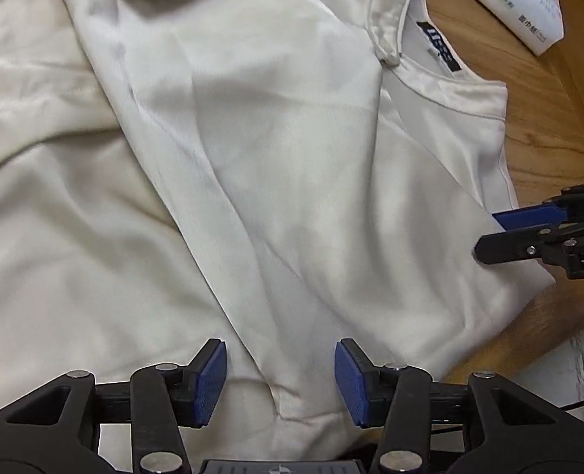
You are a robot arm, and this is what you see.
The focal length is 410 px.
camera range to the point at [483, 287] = 23.5 cm
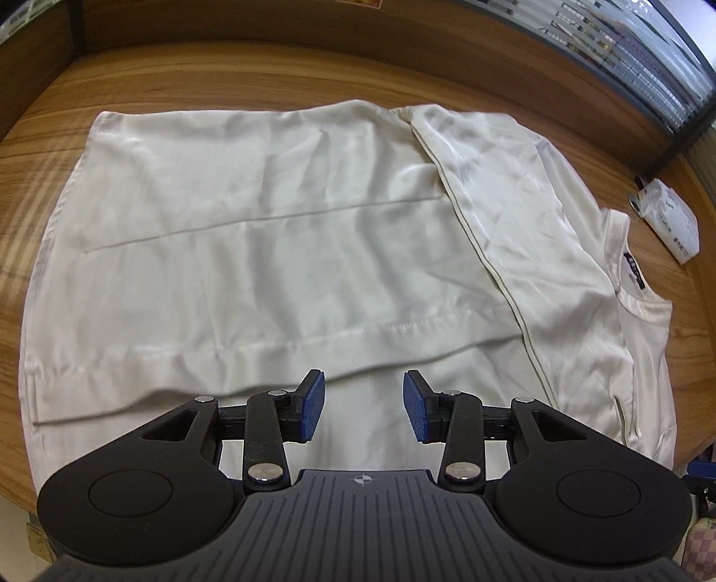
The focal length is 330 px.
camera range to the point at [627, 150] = 53.3 cm
